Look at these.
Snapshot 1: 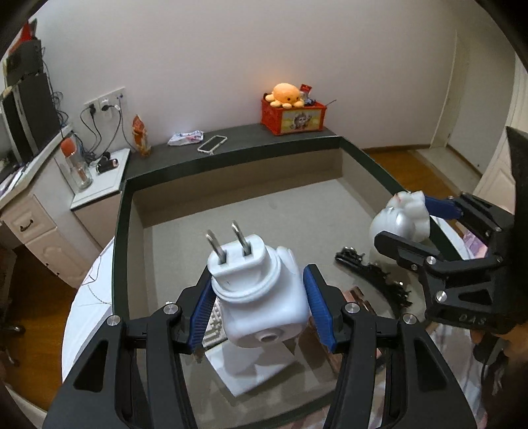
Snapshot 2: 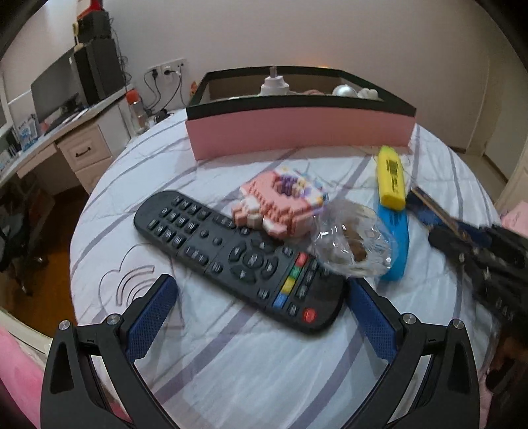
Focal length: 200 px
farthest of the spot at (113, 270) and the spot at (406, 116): The spot at (406, 116)
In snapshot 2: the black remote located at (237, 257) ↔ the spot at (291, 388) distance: 7.7 cm
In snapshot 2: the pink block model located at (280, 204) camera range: 11.9 cm
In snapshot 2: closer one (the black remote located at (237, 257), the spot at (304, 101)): The black remote located at (237, 257)
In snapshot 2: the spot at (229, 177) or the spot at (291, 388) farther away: The spot at (229, 177)
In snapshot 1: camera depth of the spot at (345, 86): 114.7 cm
